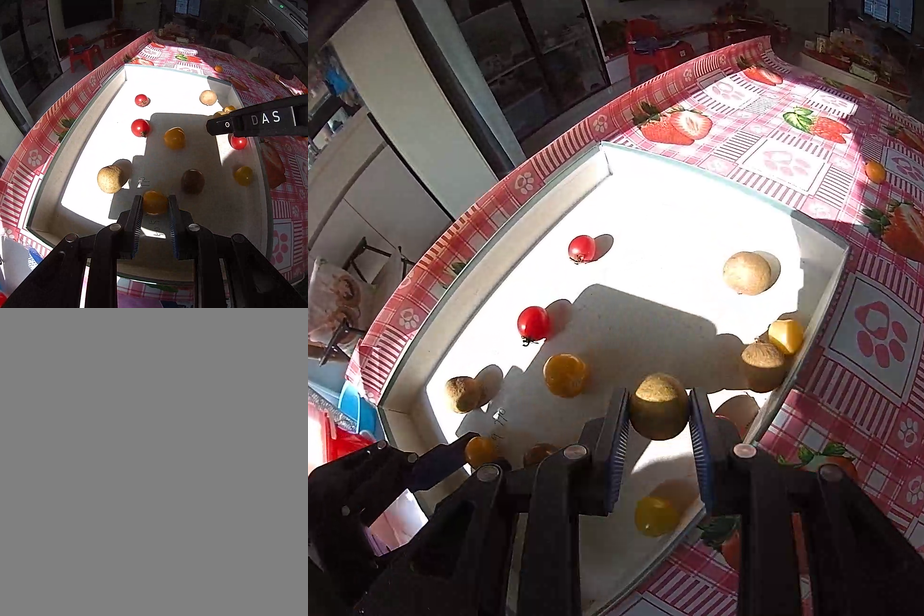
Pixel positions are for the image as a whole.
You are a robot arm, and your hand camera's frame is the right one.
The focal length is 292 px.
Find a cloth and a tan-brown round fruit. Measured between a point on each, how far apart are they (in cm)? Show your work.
Cloth: at (879, 332), depth ≈ 14.9 cm
Tan-brown round fruit: at (659, 413), depth ≈ 10.5 cm
Gap across the image ≈ 14.5 cm
Depth gap = 14.9 − 10.5 = 4.4 cm
Straight-line distance = √(gap across the image² + depth gap²) = √(14.5² + 4.4²) = 15.2 cm
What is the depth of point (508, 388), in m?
0.167
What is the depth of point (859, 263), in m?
0.173
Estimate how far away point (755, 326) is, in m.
0.162
